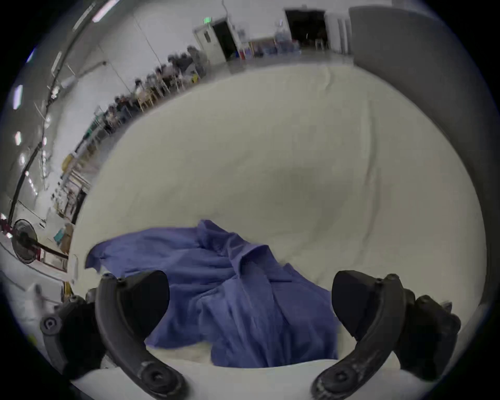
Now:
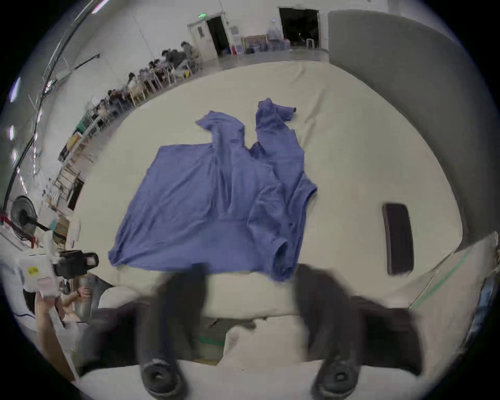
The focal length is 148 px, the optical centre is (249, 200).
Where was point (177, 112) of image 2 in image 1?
[170, 135]
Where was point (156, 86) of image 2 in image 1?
[164, 91]
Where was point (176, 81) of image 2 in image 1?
[184, 87]
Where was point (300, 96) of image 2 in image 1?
[344, 117]
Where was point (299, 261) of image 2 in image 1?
hidden
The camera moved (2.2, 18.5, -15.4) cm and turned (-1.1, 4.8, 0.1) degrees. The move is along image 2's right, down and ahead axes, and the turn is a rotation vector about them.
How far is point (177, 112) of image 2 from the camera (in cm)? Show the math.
Match in image 1: (170, 135)
Lens distortion: too large to triangulate
Depth ≈ 60.8 cm
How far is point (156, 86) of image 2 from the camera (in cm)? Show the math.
Match in image 1: (164, 91)
Lens distortion: too large to triangulate
Depth ≈ 359.1 cm
